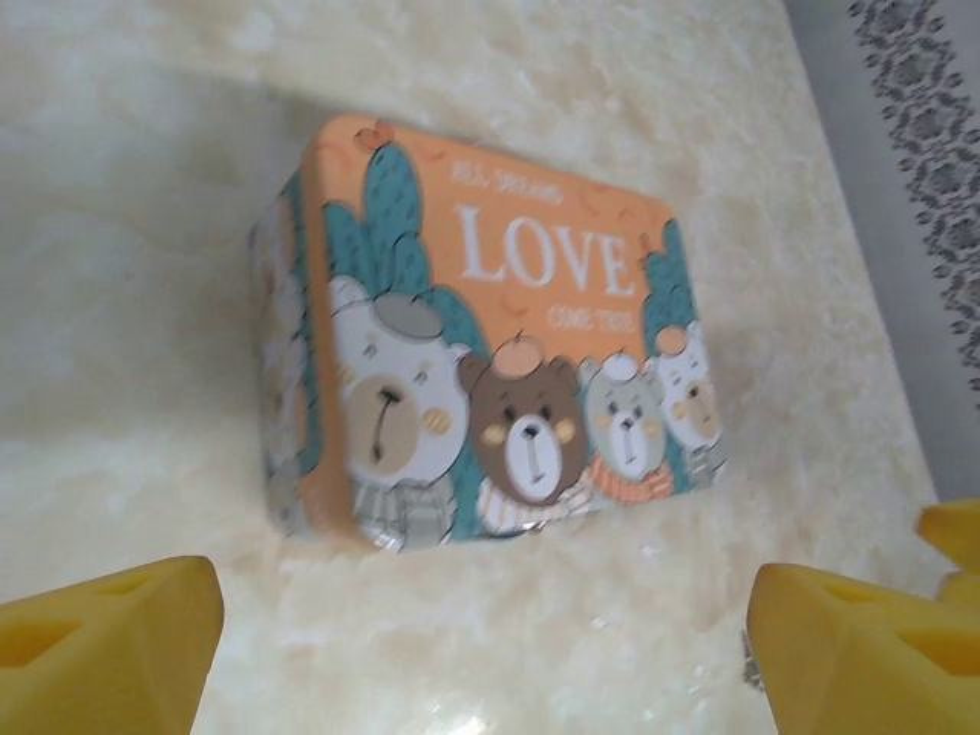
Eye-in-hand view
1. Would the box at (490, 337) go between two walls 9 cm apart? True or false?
false
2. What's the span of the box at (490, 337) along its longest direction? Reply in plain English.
At its longest, the box at (490, 337) measures roughly 18.4 cm.
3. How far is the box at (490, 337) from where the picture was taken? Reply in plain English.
Along the camera's viewing axis, the box at (490, 337) is 19.3 cm out.
